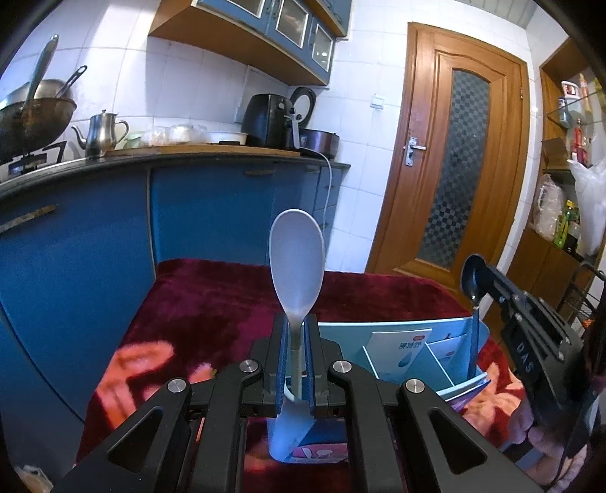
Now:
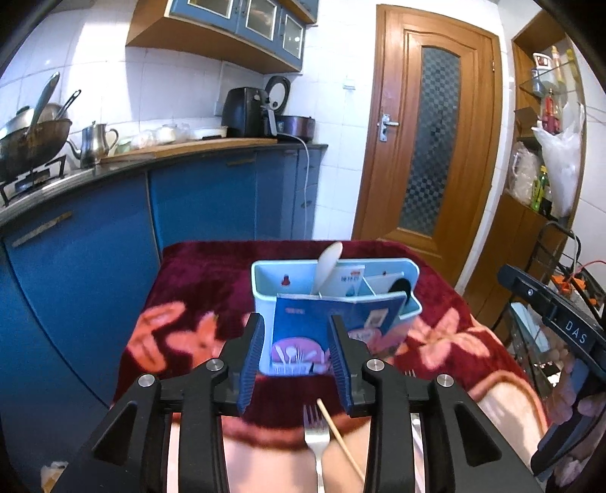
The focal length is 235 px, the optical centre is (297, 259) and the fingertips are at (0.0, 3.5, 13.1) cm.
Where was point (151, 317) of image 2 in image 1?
[128, 358]
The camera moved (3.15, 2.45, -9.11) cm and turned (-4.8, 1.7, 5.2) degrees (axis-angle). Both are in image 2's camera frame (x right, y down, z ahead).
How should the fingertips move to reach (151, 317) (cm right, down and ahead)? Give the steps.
Match in image 1: (128, 358)
Lens distortion: too large to triangulate
Estimated depth ≈ 28.5 cm
Right of the camera ≈ -21.3 cm
Down from the camera ≈ 8.4 cm
Offset = (right, down, depth) - fingertips = (-21.3, 8.4, 28.5) - (0.0, 3.5, 13.1) = (-21.3, 4.9, 15.4) cm
Would the fingertips close on that exact spot? no
